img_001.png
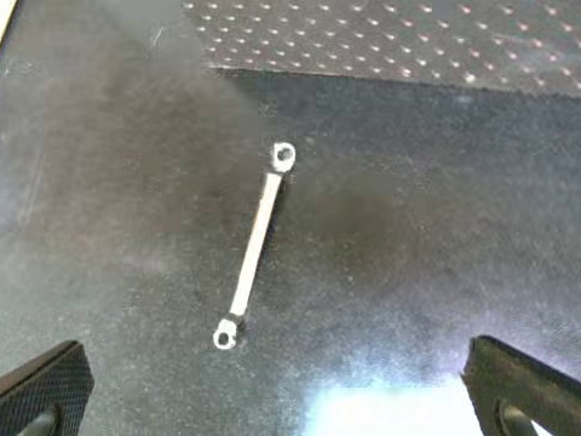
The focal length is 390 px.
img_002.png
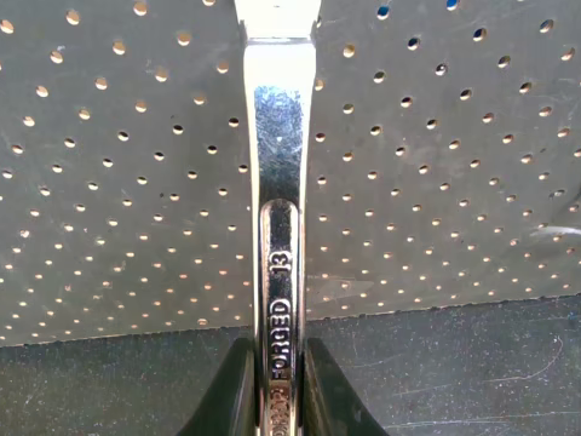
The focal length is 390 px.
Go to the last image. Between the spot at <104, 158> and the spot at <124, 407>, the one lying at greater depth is the spot at <124, 407>.
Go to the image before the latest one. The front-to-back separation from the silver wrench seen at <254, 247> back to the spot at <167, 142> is 65 mm.
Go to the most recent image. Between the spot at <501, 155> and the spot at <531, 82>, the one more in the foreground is the spot at <531, 82>.
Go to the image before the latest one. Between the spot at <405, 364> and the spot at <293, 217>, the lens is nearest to the spot at <405, 364>.
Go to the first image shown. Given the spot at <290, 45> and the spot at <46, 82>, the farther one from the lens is the spot at <46, 82>.
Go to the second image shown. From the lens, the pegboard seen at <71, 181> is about 195 mm away.
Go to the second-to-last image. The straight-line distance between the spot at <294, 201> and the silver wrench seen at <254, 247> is 58 mm.
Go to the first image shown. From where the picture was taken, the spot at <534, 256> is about 309 mm away.
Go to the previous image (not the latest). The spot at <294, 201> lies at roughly 374 mm from the camera.
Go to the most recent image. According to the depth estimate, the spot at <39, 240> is 222 mm from the camera.
